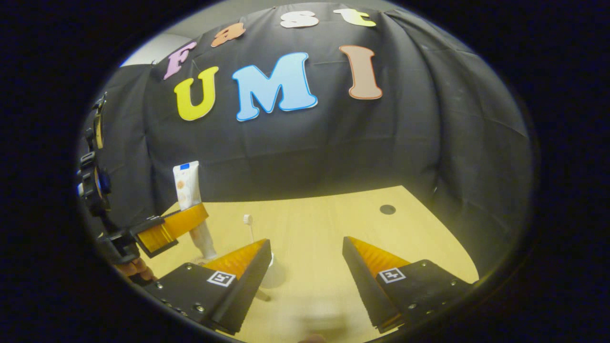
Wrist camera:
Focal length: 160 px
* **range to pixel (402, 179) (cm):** 61
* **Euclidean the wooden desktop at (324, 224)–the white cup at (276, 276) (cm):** 22
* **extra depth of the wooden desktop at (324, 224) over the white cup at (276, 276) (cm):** 17
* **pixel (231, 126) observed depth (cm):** 61
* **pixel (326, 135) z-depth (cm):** 59
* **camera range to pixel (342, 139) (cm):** 59
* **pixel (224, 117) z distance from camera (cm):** 59
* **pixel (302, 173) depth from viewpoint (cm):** 67
